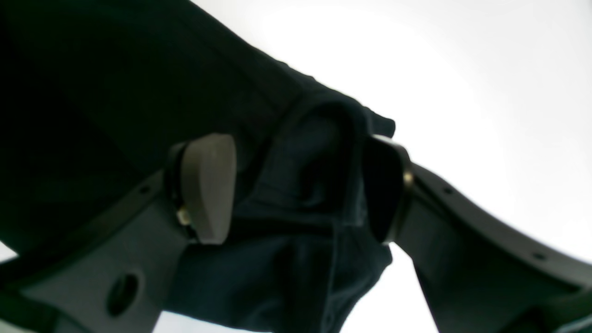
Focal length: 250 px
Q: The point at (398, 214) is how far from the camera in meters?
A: 0.080 m
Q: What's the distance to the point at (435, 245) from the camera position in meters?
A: 0.068 m
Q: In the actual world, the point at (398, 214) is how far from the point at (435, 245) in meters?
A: 0.014 m
